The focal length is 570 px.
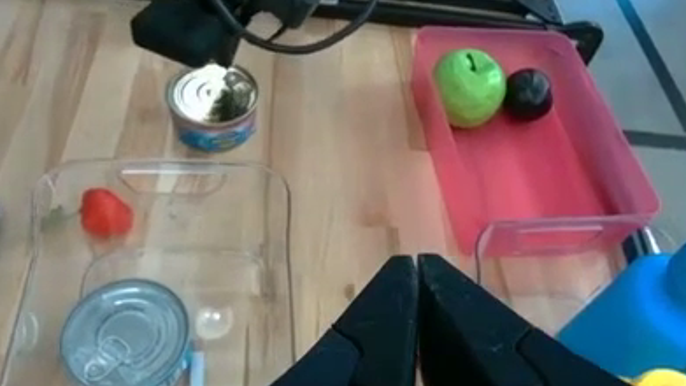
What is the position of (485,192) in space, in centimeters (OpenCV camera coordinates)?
(14.4, -0.1, 57.4)

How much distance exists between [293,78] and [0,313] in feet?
1.167

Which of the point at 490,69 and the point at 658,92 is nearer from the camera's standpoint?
the point at 490,69

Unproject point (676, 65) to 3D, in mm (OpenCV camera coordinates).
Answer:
(1377, -526, 2273)

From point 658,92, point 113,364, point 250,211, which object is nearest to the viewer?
point 113,364

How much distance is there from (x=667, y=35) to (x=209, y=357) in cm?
260.6

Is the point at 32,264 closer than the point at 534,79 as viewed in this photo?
Yes

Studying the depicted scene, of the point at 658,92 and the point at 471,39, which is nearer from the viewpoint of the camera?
the point at 471,39

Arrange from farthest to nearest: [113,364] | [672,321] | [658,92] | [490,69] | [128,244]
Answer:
[658,92]
[490,69]
[128,244]
[113,364]
[672,321]

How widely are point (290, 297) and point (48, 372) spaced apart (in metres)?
0.182

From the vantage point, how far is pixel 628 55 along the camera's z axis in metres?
2.265

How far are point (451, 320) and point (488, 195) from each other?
0.510 meters

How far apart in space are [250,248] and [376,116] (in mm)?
210

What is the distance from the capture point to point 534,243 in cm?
48.4

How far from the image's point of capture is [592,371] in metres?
0.063

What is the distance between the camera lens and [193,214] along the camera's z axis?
1.677ft

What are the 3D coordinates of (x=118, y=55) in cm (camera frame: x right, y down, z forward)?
(-23.6, -14.6, 61.3)

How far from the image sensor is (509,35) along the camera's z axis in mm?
641

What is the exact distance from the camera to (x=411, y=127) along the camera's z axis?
61.4cm

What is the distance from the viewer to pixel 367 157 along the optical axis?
58.1 centimetres

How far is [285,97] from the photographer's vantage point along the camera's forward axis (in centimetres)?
61.4

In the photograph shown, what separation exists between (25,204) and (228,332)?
208 millimetres

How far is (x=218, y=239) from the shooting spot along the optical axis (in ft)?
1.642
